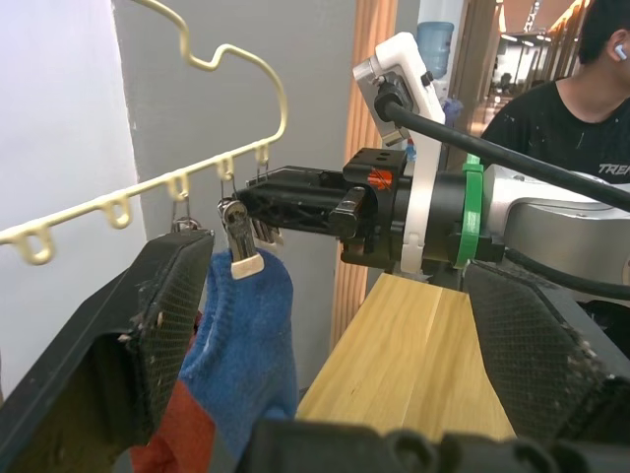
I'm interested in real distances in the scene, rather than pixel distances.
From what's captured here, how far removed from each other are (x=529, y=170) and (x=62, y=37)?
1.675 feet

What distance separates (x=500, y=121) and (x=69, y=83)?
88.1 centimetres

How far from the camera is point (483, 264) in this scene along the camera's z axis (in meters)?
0.102

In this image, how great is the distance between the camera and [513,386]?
0.081 meters

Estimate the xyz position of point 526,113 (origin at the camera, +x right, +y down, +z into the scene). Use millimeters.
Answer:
(499, -289, 901)

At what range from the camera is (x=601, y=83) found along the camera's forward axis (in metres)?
0.838

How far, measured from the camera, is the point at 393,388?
1.417 ft

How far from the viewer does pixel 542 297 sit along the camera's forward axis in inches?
3.02

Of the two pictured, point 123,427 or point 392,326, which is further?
point 392,326

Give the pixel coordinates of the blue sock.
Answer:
(246, 335)

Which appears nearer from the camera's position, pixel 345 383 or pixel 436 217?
pixel 436 217

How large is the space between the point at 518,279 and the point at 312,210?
120 mm

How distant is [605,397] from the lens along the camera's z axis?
6.0 centimetres

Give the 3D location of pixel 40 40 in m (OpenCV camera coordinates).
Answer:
(-0.308, -0.218, 0.425)

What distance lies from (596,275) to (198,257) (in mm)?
183

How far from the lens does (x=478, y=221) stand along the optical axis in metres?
0.179

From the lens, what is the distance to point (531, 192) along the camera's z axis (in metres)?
0.179

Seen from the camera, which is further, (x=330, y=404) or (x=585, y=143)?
(x=585, y=143)

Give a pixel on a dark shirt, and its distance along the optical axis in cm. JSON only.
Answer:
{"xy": [544, 126], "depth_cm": 88.9}
